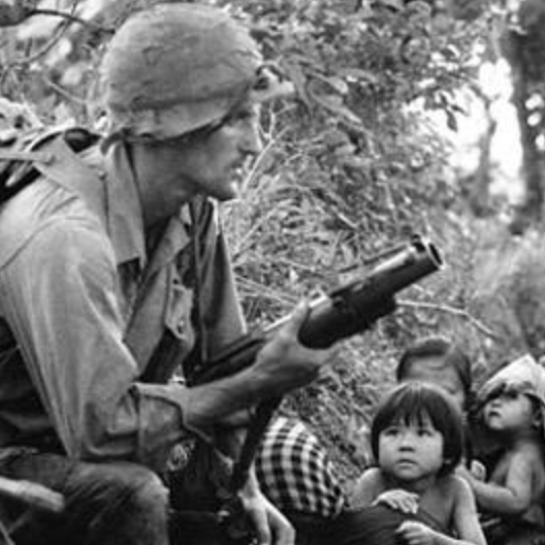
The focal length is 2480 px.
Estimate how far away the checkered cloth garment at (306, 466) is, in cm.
702.7
